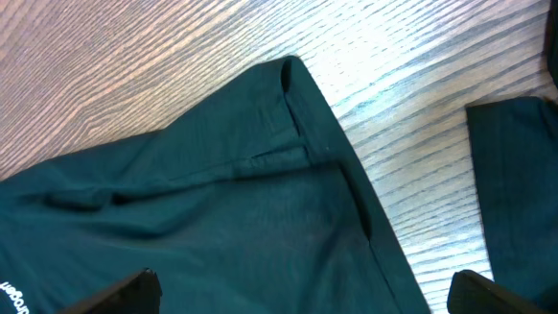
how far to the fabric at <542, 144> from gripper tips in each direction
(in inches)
right by 6, up by 0, forward by 4
